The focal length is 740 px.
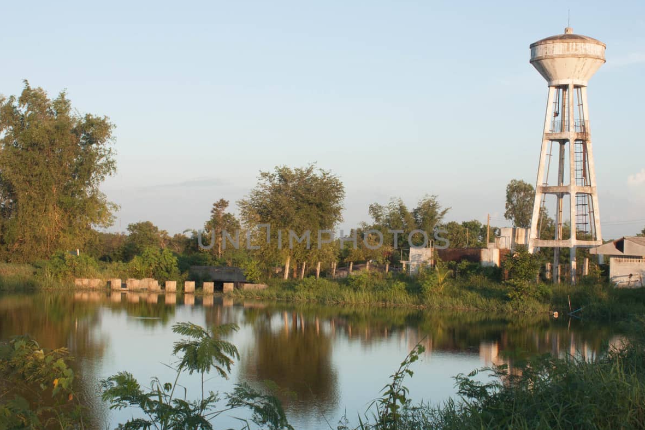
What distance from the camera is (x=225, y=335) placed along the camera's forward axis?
6.31 m

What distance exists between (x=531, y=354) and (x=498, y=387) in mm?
529

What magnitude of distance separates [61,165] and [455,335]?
24720 millimetres

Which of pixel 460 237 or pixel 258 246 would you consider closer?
pixel 258 246

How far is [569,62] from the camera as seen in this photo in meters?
27.1

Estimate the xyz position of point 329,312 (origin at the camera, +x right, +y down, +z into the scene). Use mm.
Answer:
(251, 3452, 25987)

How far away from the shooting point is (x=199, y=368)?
554 centimetres

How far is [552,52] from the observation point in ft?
89.2

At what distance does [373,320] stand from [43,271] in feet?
62.5

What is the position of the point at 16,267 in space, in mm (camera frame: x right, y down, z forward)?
(-14567, 2504, 35144)

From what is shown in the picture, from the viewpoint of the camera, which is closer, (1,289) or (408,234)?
(1,289)

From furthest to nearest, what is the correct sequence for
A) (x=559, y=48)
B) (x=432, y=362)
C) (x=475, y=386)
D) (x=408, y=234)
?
(x=408, y=234)
(x=559, y=48)
(x=432, y=362)
(x=475, y=386)

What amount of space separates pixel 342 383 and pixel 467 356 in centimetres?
448

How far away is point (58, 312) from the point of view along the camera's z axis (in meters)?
22.7

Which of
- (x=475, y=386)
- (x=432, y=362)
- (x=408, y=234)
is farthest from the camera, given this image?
(x=408, y=234)

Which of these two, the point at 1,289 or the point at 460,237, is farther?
the point at 460,237

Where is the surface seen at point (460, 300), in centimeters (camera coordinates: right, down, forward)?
(514, 317, 2741)

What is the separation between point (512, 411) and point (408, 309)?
20.4 metres

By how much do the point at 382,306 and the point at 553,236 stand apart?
50.3 feet

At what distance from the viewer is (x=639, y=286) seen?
26.1 m

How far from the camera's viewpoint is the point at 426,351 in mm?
16435

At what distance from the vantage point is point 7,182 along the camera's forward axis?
125 feet

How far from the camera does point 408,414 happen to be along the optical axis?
791 centimetres
